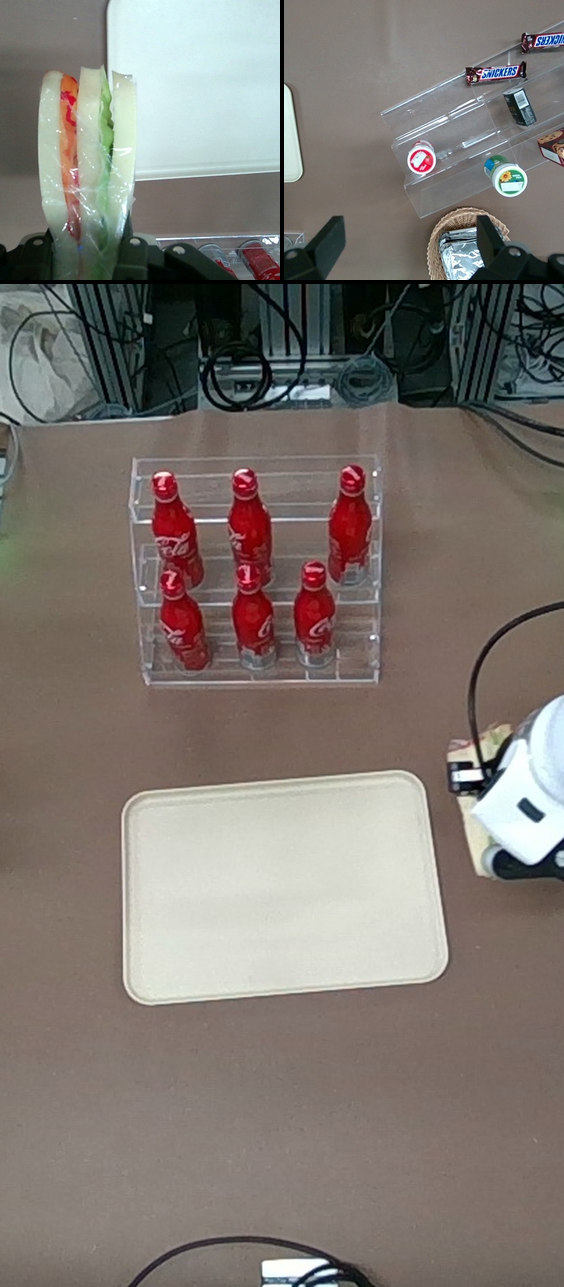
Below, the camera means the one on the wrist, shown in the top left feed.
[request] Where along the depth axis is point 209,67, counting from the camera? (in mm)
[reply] 357
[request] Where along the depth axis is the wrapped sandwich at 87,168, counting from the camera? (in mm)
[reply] 110
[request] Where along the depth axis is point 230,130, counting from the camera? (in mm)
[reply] 408
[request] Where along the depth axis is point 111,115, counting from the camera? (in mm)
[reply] 115
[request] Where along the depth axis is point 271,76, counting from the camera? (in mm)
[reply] 383
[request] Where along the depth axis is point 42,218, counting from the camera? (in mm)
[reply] 409
